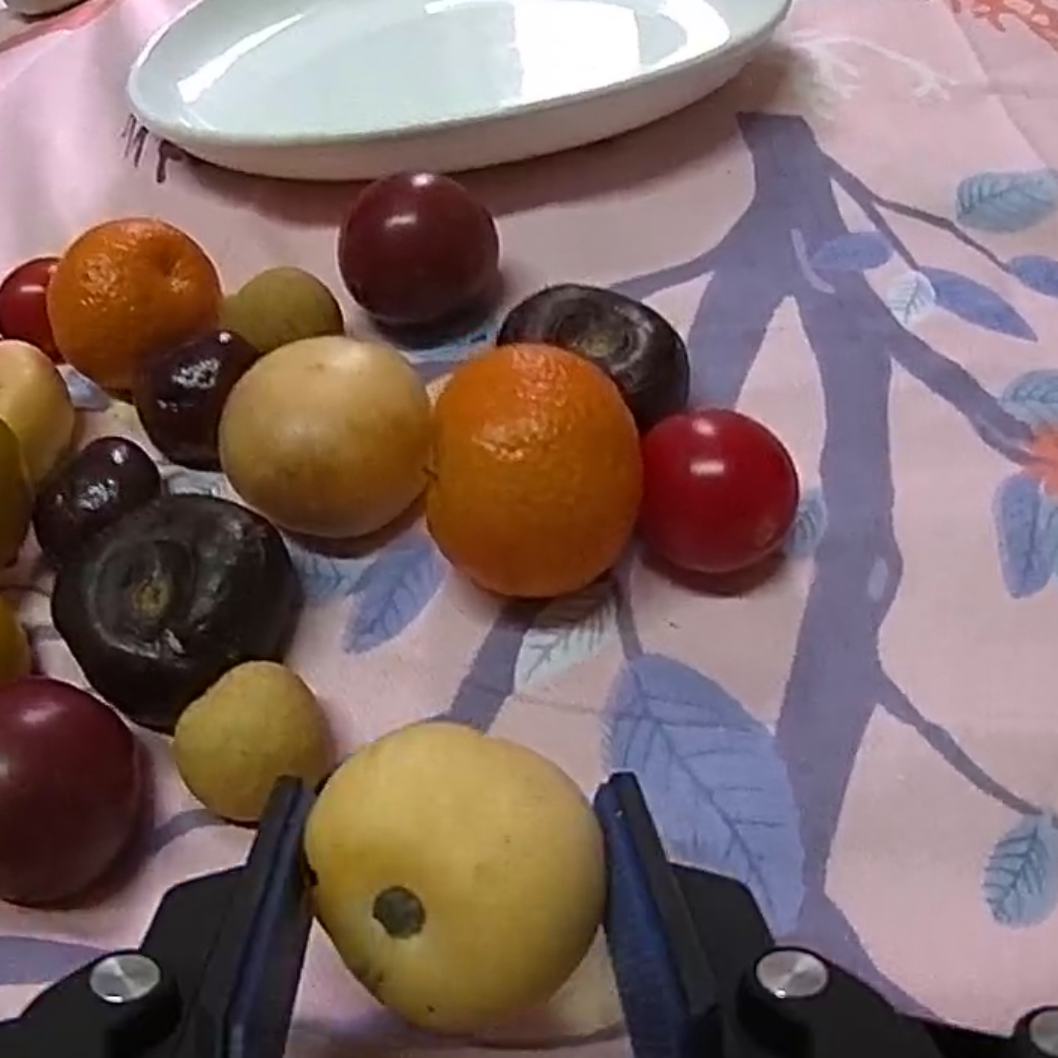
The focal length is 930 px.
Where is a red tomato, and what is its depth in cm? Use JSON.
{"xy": [719, 486], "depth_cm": 15.9}
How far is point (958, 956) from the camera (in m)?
0.120
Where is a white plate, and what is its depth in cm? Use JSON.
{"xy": [477, 39], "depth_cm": 32.9}
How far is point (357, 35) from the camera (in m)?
0.354
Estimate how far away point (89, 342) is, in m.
0.217
